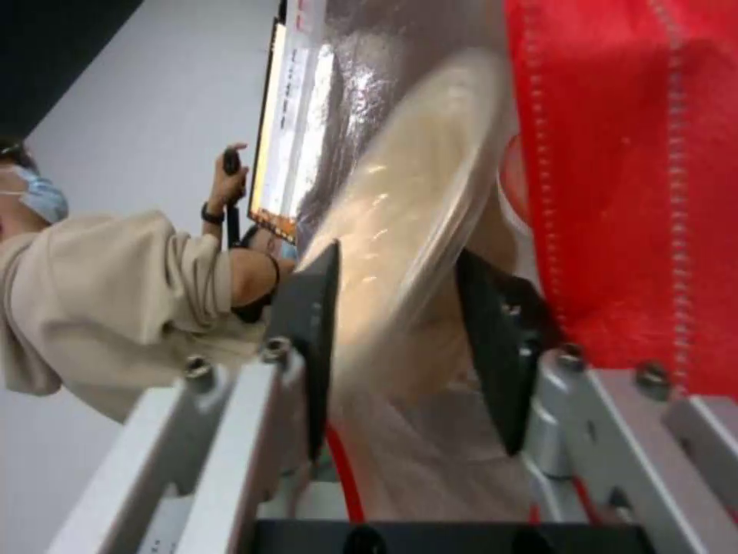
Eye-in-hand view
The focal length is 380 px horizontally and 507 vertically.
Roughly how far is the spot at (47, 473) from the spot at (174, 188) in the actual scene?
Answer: 1.79 m.
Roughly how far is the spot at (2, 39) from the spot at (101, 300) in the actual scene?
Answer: 3.57 m.
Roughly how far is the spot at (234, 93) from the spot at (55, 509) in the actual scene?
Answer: 2.87 m.
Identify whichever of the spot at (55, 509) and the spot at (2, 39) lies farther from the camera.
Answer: The spot at (2, 39).
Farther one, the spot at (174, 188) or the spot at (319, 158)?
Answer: The spot at (174, 188).
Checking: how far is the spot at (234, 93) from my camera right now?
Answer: 3.66 m.
